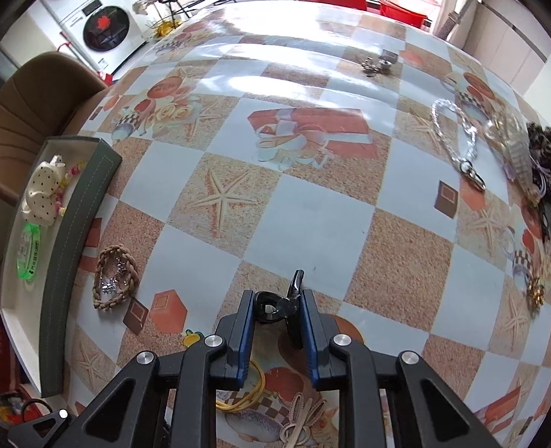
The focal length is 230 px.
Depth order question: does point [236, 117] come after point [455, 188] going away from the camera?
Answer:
Yep
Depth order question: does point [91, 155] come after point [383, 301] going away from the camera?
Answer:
Yep
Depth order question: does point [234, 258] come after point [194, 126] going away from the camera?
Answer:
Nope
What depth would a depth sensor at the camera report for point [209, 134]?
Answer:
About 175 mm
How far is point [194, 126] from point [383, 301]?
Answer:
About 201 mm
